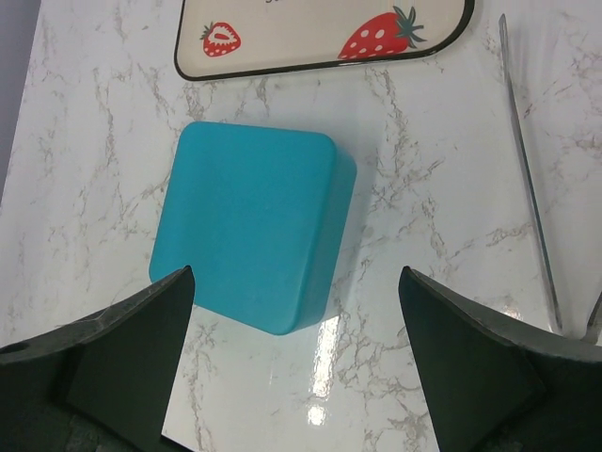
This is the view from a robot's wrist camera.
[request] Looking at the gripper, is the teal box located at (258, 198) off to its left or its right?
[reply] Measured against the claw, the teal box lies left.
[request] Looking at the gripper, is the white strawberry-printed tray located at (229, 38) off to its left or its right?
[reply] Measured against the claw, the white strawberry-printed tray lies left.
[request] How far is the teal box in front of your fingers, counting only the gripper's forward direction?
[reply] In the gripper's forward direction, the gap from the tips to the teal box measures 6.3 inches.
